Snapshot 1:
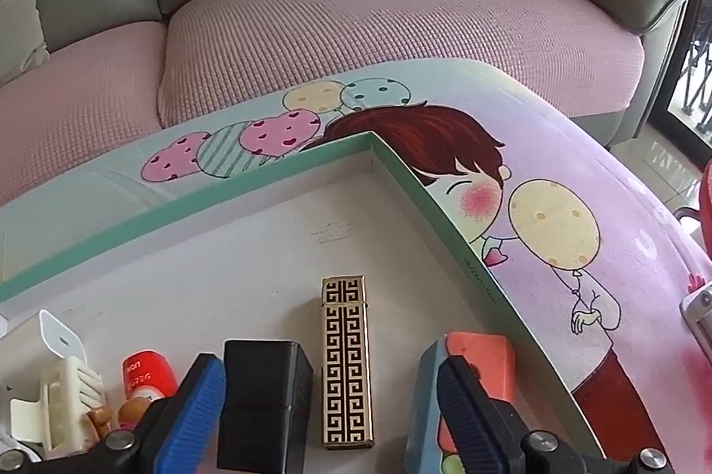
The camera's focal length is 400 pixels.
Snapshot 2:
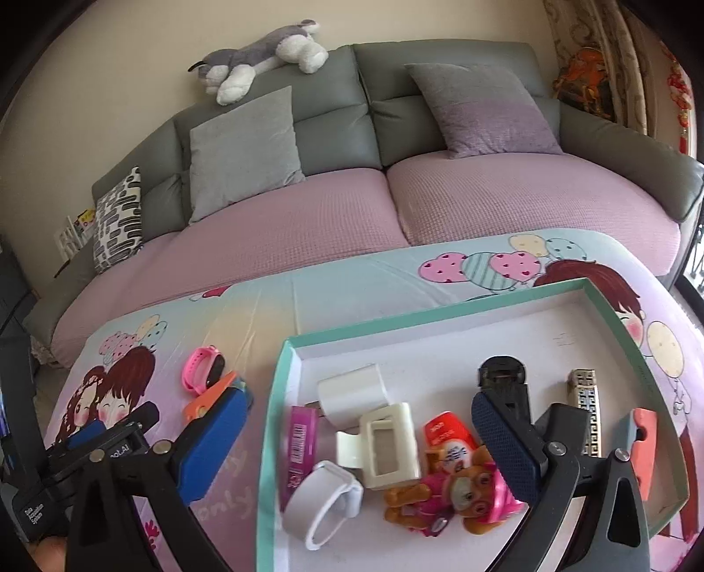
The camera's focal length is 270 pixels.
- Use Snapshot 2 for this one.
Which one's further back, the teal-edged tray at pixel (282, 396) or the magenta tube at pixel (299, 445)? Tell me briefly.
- Looks like the teal-edged tray.
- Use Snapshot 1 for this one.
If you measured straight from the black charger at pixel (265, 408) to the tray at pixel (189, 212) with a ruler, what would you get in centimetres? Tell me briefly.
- About 13.4cm apart.
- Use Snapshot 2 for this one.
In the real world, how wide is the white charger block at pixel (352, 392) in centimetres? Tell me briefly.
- Probably around 4.2cm.
